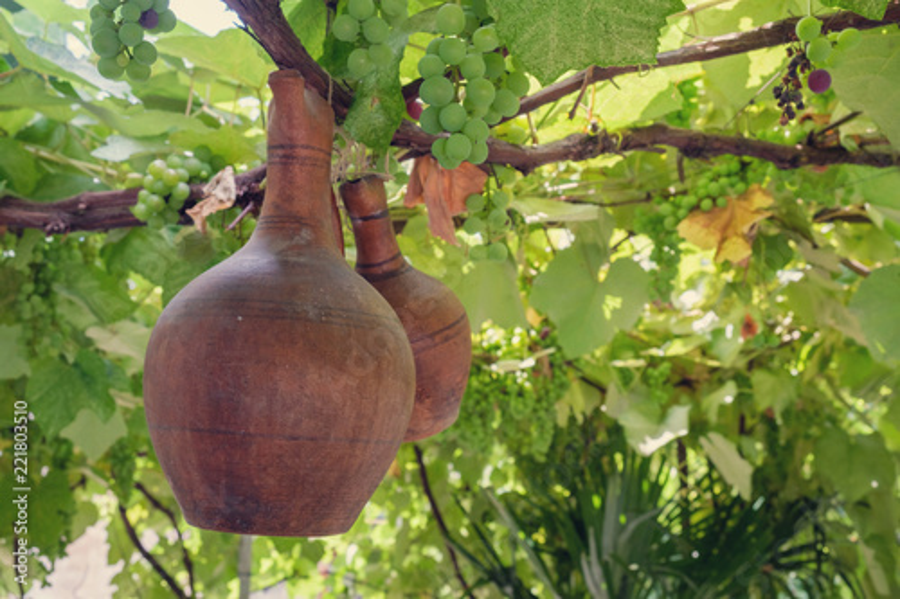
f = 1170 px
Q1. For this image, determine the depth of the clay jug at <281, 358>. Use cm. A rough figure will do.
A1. Roughly 67 cm

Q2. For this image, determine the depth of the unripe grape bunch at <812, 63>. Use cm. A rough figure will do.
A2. Roughly 97 cm

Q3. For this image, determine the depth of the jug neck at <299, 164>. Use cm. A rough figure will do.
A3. Roughly 75 cm

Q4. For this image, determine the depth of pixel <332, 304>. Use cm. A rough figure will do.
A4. Roughly 70 cm

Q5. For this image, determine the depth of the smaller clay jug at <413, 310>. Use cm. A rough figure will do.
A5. Roughly 84 cm

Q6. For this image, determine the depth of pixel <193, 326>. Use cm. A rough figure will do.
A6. Roughly 69 cm

